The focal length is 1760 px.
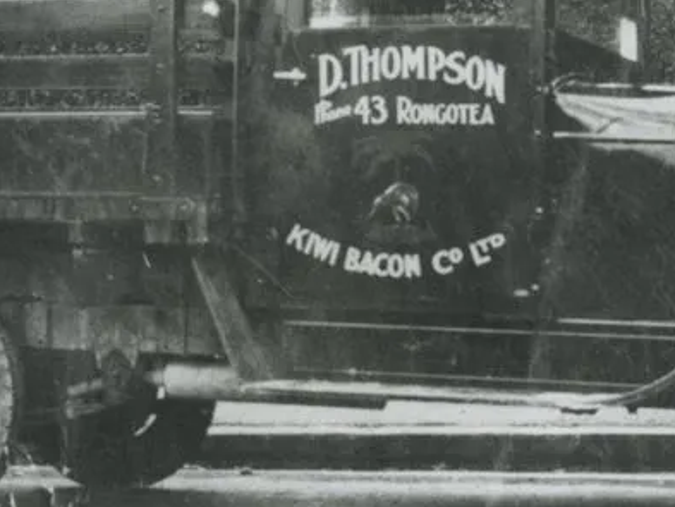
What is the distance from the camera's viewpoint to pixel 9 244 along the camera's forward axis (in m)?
6.24

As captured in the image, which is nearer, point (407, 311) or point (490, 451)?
point (407, 311)

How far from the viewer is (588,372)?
19.0ft

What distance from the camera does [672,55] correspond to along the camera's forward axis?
6.44 meters

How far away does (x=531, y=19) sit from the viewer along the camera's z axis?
572 centimetres

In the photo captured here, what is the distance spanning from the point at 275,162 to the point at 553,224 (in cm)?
95

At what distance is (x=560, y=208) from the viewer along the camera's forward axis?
18.8 ft

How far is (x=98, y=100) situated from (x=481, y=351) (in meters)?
1.56

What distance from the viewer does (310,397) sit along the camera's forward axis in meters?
5.77

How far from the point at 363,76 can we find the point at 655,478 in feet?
8.63

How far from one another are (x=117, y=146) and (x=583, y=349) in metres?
1.70

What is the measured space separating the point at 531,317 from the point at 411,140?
70cm

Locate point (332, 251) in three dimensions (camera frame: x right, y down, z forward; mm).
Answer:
(-18, -6, 5923)

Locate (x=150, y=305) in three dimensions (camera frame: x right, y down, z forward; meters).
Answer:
(-0.66, 0.18, 6.19)

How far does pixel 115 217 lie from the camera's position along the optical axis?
19.5ft

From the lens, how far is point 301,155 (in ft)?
19.4

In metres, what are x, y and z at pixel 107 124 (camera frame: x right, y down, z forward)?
(-0.78, -0.44, 5.97)

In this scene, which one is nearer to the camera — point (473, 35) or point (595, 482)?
point (473, 35)

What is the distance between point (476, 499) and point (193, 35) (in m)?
2.22

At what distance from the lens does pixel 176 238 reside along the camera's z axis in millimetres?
5928

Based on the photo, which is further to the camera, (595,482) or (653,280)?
(595,482)
